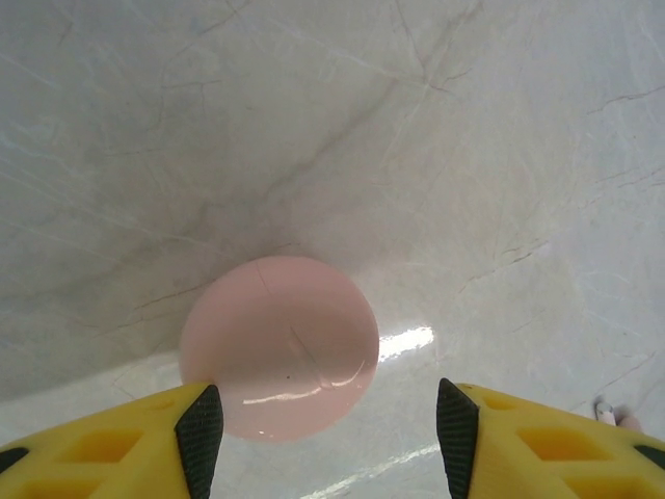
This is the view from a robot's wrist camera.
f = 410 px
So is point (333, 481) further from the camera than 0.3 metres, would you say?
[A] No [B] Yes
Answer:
[A] No
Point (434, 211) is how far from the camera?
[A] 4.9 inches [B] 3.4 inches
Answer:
[A] 4.9 inches
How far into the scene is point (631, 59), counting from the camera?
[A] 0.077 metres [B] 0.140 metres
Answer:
[B] 0.140 metres
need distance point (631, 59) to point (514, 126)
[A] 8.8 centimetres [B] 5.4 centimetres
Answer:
[B] 5.4 centimetres
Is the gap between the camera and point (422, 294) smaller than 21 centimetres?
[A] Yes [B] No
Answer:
[A] Yes
